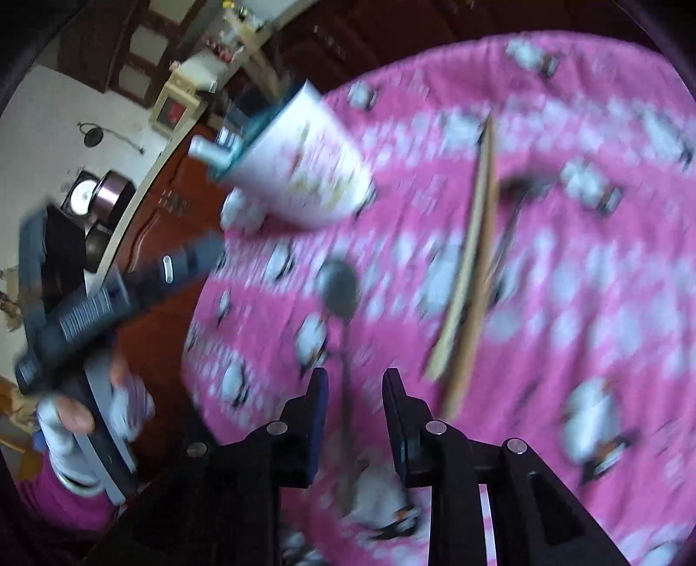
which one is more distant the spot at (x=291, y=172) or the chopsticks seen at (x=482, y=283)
The spot at (x=291, y=172), by depth.
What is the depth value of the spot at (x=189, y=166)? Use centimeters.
About 92.9cm from the camera.
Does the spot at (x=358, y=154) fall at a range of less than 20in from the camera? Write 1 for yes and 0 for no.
1
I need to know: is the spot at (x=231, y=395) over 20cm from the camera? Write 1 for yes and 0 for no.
1
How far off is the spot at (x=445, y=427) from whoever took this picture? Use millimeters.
77mm or so.
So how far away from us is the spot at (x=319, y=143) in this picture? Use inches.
Looks like 6.7in.
